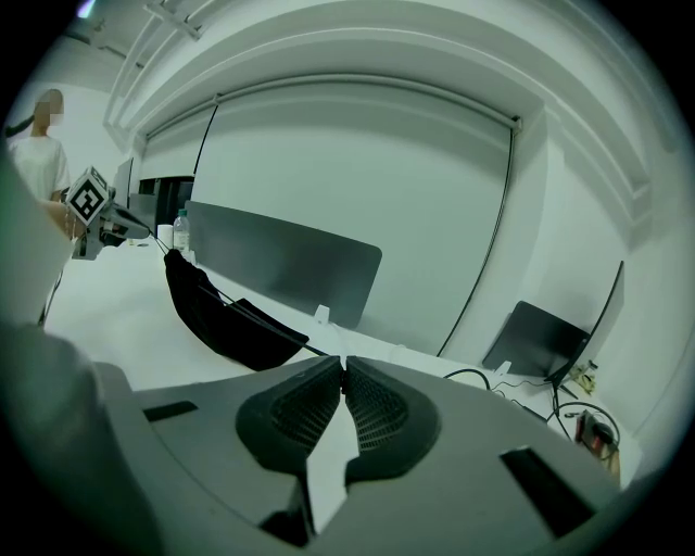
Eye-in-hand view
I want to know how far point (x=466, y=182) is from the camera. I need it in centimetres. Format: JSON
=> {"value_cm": 50.4}
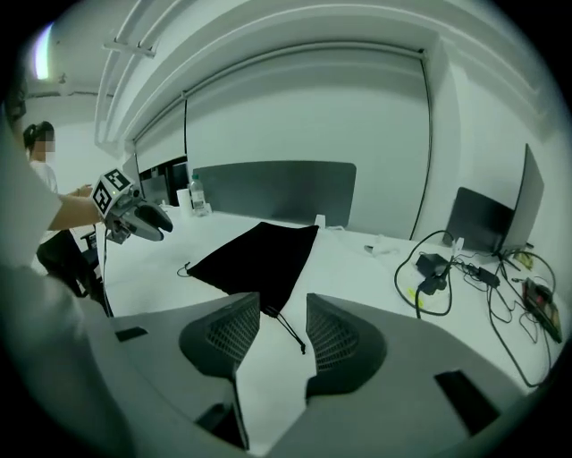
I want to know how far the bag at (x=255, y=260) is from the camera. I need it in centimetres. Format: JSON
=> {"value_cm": 32.7}
